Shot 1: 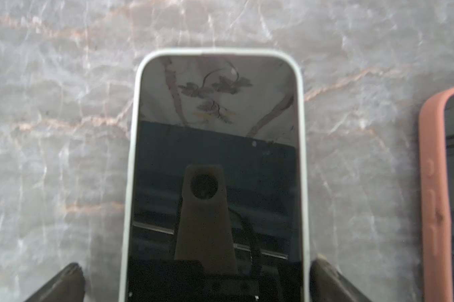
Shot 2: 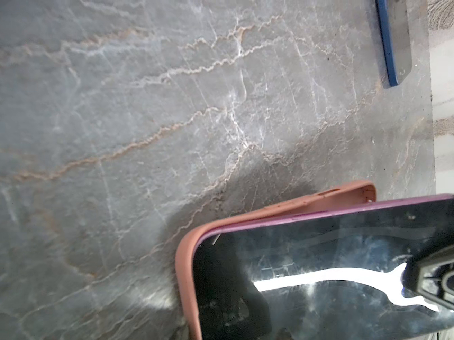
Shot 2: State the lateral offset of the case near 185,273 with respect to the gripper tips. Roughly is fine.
2 centimetres to the left
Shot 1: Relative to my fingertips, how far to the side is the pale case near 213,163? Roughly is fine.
1 centimetre to the right
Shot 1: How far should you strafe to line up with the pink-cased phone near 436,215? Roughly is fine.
10 centimetres to the right
